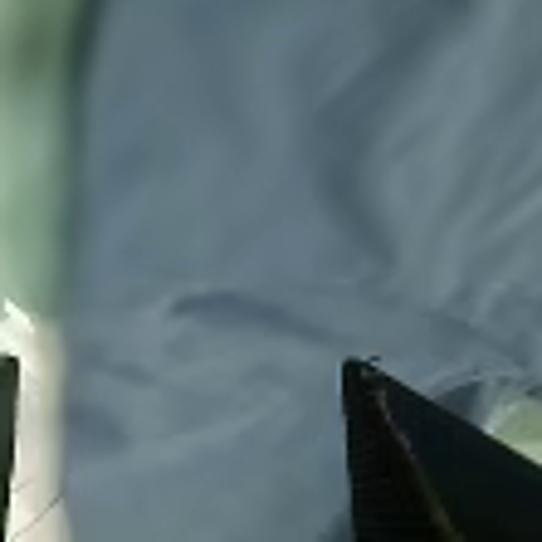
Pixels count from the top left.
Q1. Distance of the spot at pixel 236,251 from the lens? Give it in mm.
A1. about 274 mm

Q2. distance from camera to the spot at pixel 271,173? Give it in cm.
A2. about 26.6 cm

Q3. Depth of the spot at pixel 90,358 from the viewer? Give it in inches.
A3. about 10.3 in

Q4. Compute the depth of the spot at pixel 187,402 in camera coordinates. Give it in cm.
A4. about 29.6 cm

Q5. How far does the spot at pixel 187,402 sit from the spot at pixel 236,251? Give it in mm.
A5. about 46 mm

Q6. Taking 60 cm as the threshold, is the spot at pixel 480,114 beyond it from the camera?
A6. no

